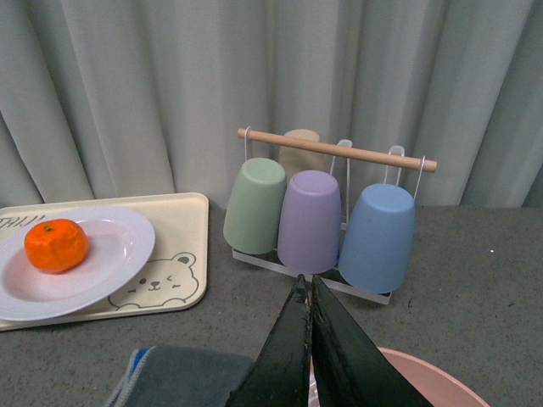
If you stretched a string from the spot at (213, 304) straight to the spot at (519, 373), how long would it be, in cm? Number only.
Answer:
34.9
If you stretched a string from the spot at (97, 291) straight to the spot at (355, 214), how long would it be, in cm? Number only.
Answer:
31.8
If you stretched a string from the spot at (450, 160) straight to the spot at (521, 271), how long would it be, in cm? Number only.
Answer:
21.3
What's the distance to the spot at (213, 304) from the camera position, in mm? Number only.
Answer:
433
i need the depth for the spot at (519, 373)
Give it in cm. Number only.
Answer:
35.2
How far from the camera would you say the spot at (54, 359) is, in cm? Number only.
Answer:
36.8
